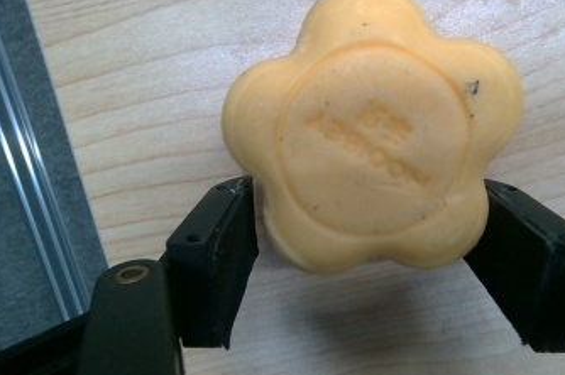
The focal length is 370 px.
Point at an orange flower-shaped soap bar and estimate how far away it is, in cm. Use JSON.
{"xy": [371, 120], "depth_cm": 6.6}
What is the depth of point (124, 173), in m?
0.114
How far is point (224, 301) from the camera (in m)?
0.072
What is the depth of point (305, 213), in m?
0.070
